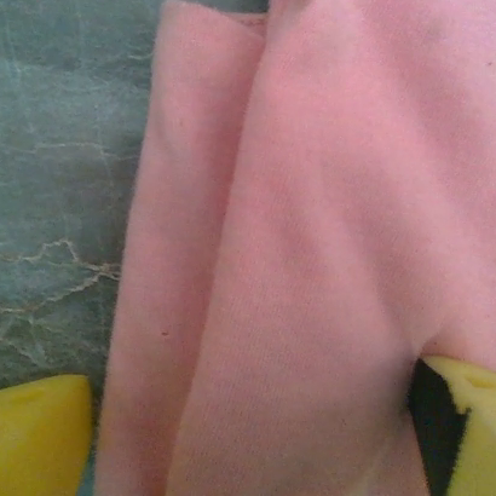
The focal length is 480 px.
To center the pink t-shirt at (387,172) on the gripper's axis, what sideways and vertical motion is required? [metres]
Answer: right 0.03 and up 0.04
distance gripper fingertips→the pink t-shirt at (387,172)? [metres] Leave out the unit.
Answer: 0.05
